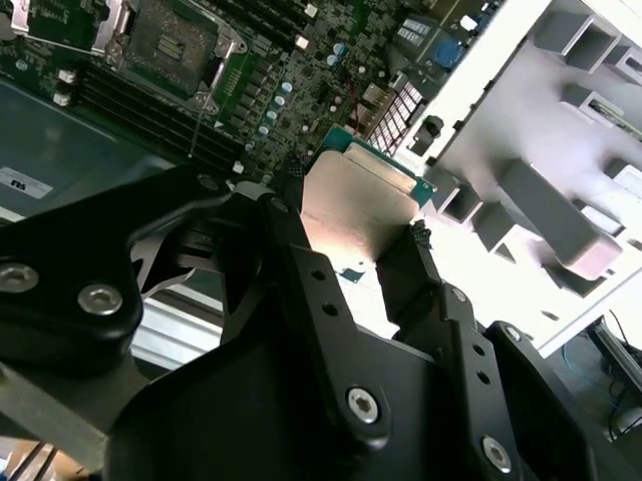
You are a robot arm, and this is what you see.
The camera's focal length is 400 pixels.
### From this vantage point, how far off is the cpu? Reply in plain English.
From the lens, the cpu is about 147 millimeters away.

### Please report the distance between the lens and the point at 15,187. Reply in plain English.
Along the camera's viewing axis, the point at 15,187 is 243 millimeters out.

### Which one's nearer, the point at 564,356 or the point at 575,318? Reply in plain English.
Looking at the point at 564,356 and the point at 575,318, the camera sits closer to the point at 575,318.

